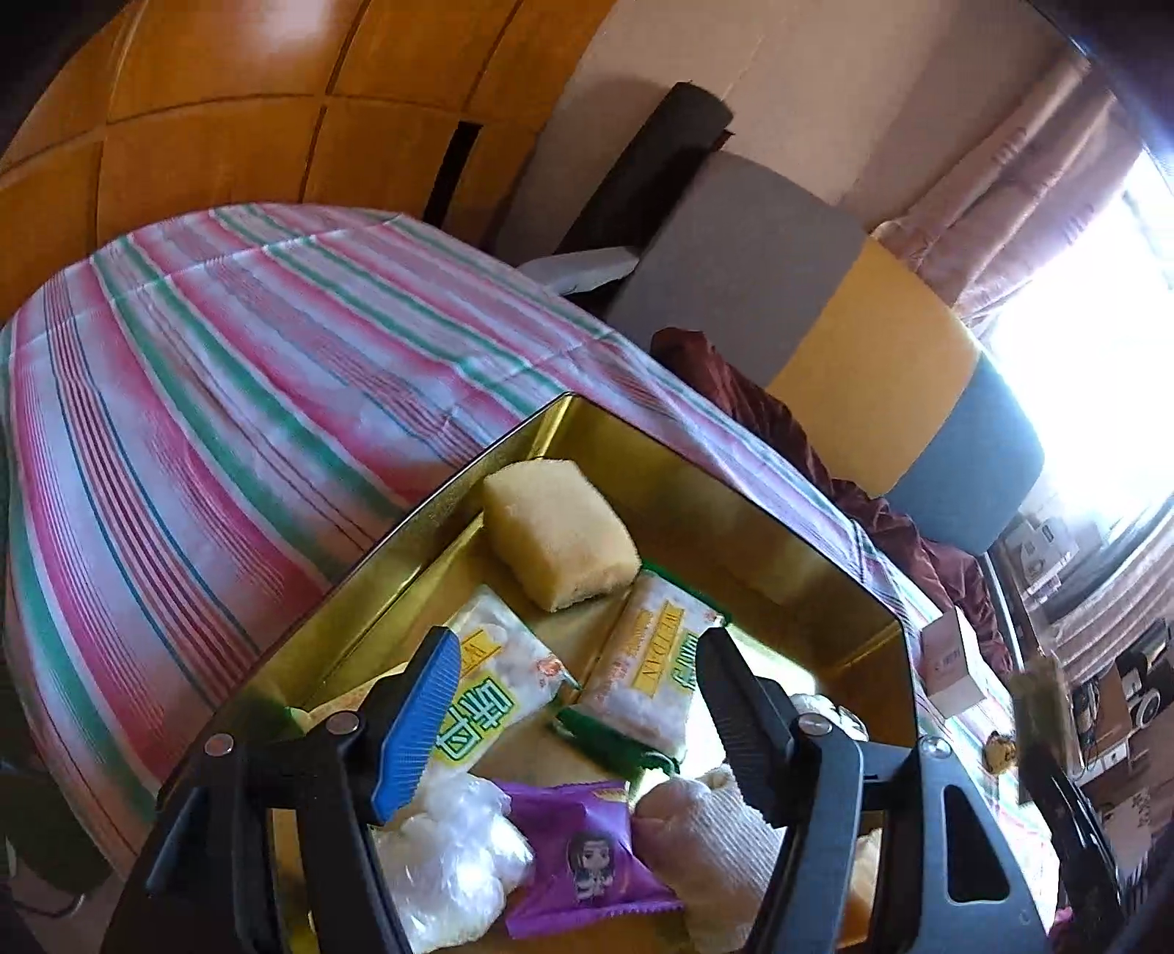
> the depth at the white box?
294 mm.
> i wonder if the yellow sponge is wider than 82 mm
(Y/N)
N.
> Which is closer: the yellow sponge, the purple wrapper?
The purple wrapper.
